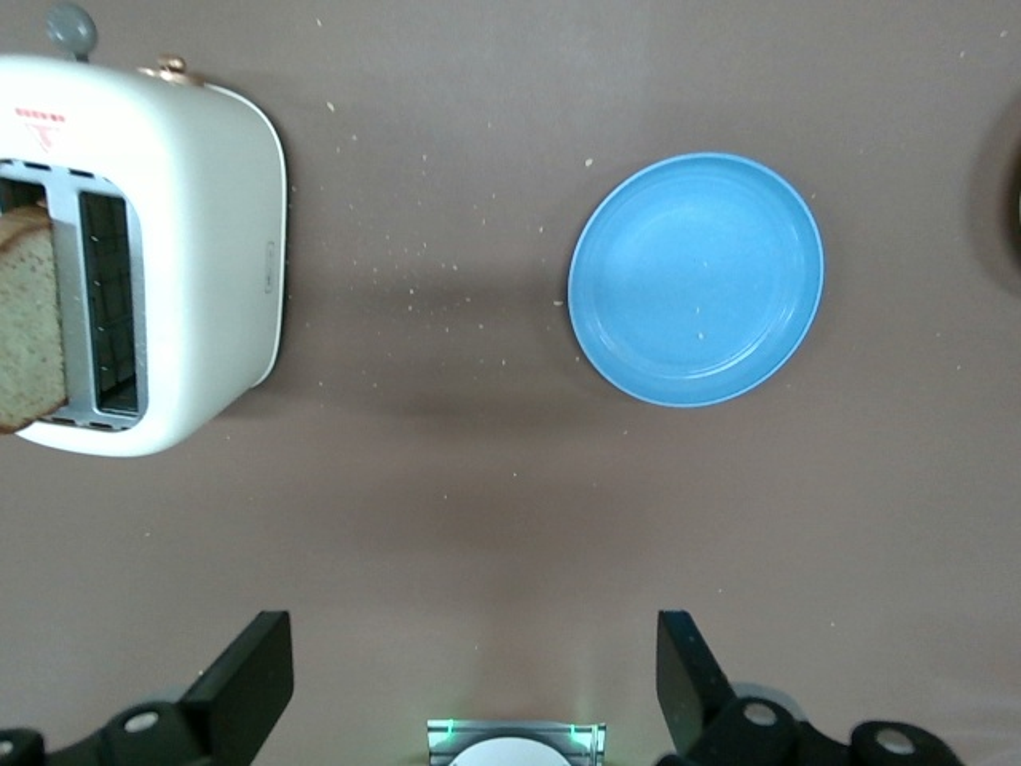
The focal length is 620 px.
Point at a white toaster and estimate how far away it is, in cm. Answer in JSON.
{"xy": [200, 224], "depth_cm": 34.8}
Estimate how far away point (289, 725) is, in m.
0.68
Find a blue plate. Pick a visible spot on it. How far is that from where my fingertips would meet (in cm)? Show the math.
Where the fingertips would meet: at (476, 623), depth ≈ 16.4 cm
Blue plate: at (697, 280), depth ≈ 49.6 cm
Ahead = object depth - fingertip depth = 49.6 - 16.4 = 33.2 cm
Right of the fingertips ≈ 15.7 cm
Down from the fingertips ≈ -15.0 cm
Distance = √(ahead² + right² + down²) = √(33.2² + 15.7² + (-15.0)²) = 39.7 cm
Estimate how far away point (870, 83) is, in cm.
45.1
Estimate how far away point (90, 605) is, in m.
0.62
